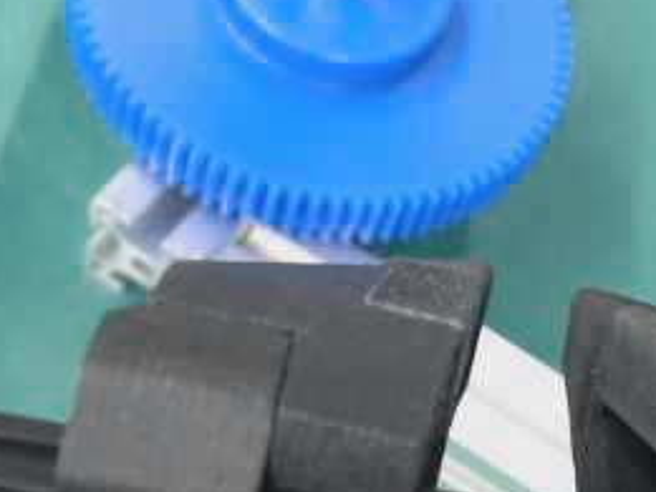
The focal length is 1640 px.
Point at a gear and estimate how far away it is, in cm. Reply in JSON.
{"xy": [319, 29], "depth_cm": 34.9}
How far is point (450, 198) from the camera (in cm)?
36.1
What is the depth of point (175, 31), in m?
0.35
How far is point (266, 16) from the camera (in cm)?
34.6
